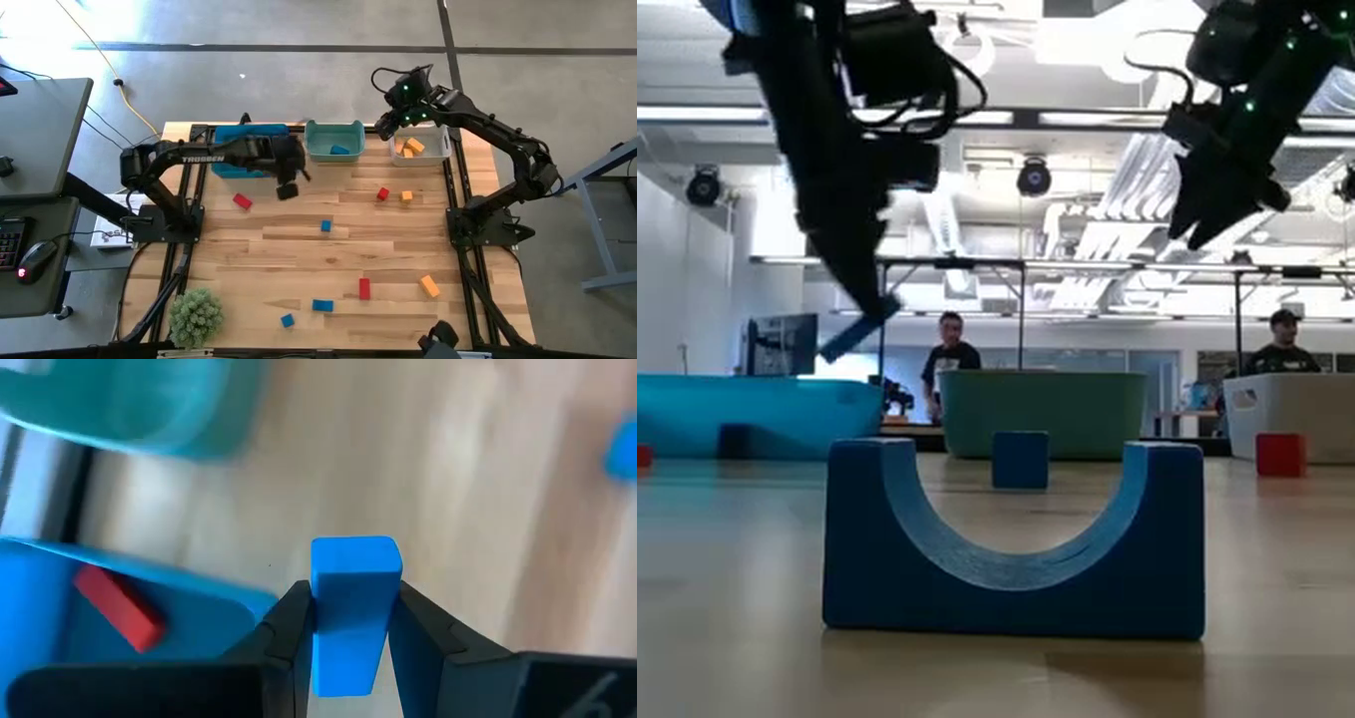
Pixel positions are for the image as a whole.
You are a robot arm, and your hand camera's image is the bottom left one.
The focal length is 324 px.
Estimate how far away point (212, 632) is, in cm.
23.4
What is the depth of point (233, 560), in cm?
23.3
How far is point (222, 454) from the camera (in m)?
0.23
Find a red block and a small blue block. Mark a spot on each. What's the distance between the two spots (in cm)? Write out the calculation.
Red block: pixel (119, 607), depth ≈ 23.0 cm
Small blue block: pixel (355, 575), depth ≈ 8.4 cm
Difference in the image plane ≈ 15.9 cm
Depth difference = 23.0 - 8.4 = 14.6 cm
Total distance = √(difference in the image plane² + depth difference²) = √(15.9² + 14.6²) = 21.6 cm
